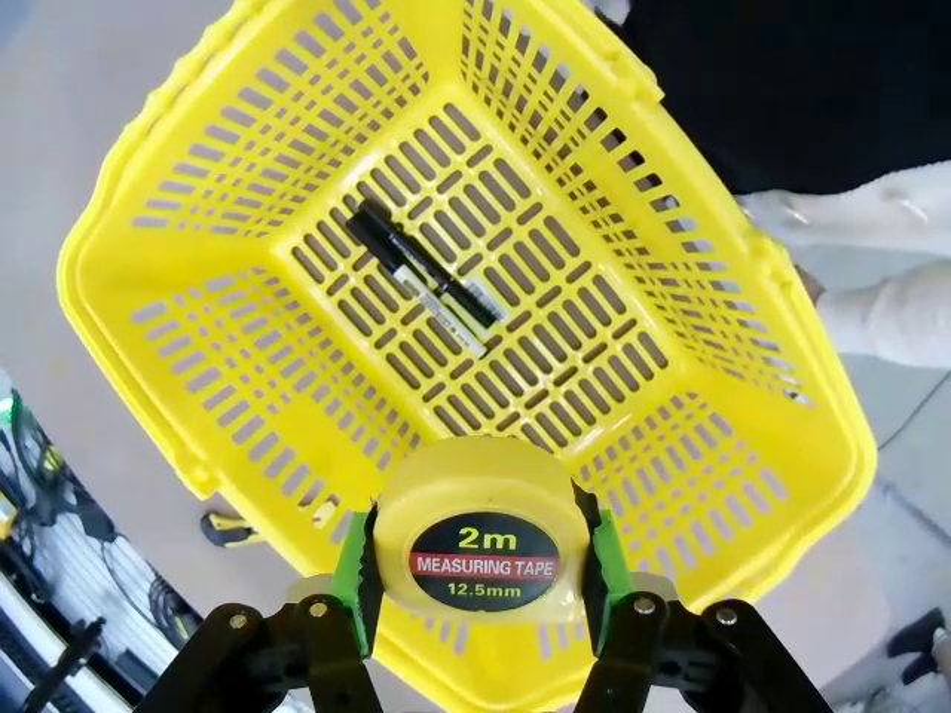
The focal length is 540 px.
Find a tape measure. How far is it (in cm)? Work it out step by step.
Location: (480, 534)
Endpoints: (373, 528), (587, 528)
Span in the image = 587 − 373 = 214 px
True span ≈ 5.0 cm
Distance = focal length × true span / span in the image = 540 × 5.0 / 214 = 12.6 cm
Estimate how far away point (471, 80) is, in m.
0.316
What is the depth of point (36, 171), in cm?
37.7
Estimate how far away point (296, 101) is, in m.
0.250
